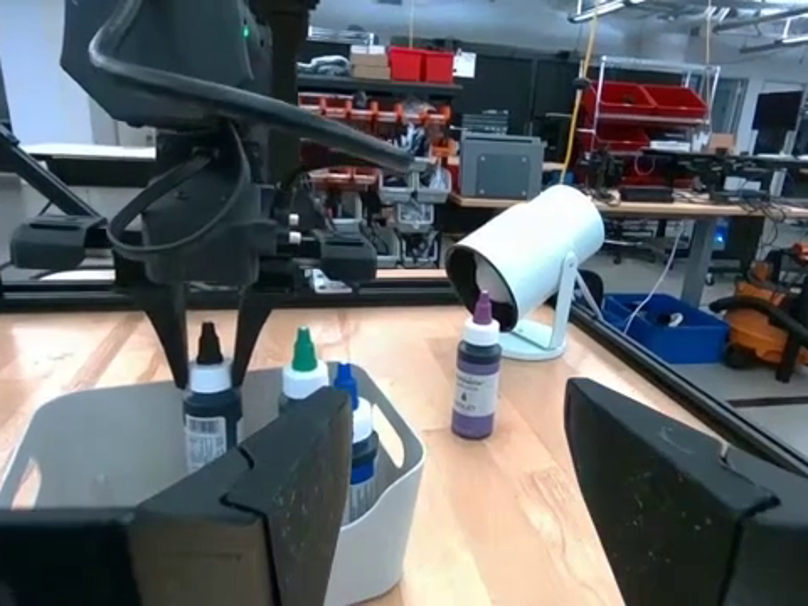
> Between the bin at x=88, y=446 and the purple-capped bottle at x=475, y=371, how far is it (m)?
0.267 meters
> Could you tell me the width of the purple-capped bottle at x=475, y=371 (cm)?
3.3 centimeters
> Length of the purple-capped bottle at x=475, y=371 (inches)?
4.8 inches
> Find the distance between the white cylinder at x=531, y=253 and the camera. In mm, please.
552 millimeters
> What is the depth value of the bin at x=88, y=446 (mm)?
323 millimeters
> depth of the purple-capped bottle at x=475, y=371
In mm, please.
424 millimeters
